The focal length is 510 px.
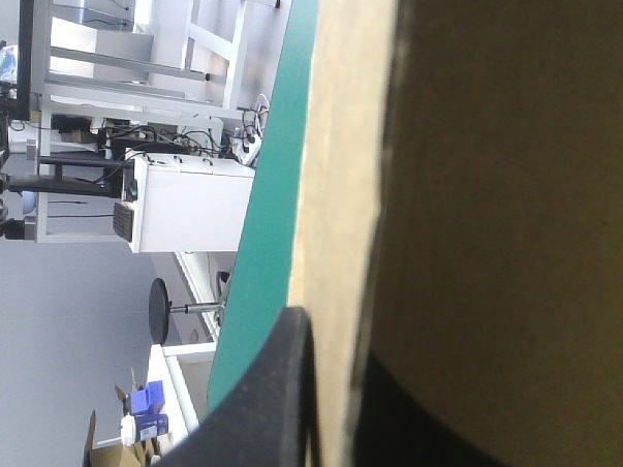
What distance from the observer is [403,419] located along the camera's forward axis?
0.073m

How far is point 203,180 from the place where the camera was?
95.55 inches

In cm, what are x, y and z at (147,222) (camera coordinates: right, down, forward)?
(-77.4, -5.2, 241.4)

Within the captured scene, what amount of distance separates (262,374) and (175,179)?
2394mm

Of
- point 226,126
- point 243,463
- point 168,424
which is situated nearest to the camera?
point 243,463

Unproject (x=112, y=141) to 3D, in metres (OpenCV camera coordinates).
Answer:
(-1.045, -0.487, 2.669)

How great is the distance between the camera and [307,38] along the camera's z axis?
0.436 metres

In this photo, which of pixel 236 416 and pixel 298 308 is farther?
pixel 298 308

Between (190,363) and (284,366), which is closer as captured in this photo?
(284,366)

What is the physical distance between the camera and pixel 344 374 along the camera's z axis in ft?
0.284

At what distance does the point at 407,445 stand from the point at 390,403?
11 mm

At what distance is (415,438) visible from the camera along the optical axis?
68 millimetres

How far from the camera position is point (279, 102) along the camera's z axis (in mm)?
485

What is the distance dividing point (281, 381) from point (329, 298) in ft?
0.074

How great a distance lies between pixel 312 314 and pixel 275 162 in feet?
1.275

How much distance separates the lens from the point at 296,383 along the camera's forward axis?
0.278 feet

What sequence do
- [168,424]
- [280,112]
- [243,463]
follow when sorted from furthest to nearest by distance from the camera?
[168,424], [280,112], [243,463]

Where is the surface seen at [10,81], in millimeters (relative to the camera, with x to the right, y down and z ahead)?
(-1302, -662, 2204)

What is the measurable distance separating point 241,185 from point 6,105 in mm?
1055

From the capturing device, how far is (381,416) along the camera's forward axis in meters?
0.074

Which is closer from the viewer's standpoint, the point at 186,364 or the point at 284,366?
the point at 284,366

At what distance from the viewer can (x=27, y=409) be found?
299.2 centimetres

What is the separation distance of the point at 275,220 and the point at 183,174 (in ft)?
6.574
